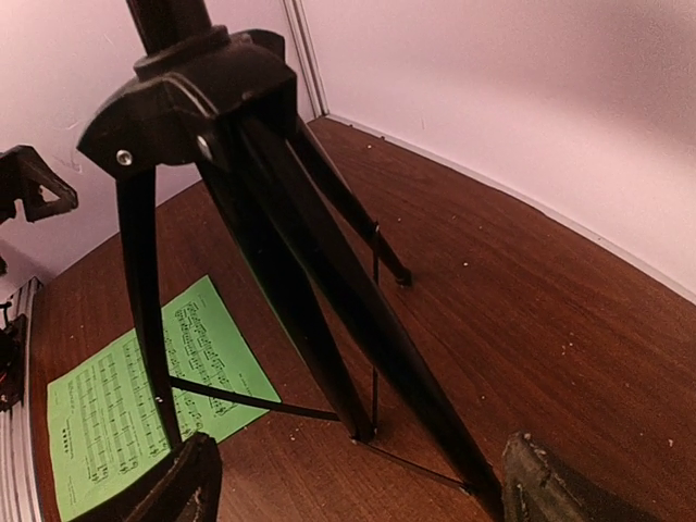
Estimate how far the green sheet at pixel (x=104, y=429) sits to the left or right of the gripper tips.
Left: 27.7 cm.
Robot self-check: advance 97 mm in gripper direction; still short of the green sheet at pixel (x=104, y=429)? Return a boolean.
True
